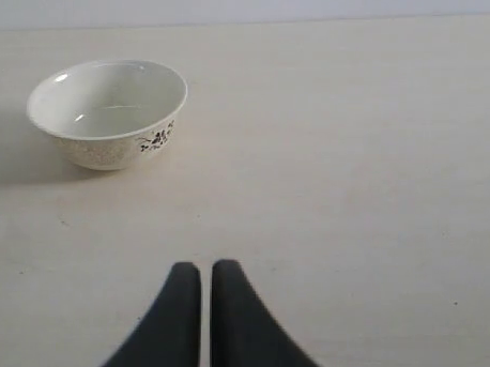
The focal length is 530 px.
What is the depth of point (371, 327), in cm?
30.4
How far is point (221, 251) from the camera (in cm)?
35.2
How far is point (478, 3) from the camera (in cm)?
66.7
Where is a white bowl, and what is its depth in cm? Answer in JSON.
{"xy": [108, 112], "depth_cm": 47.3}
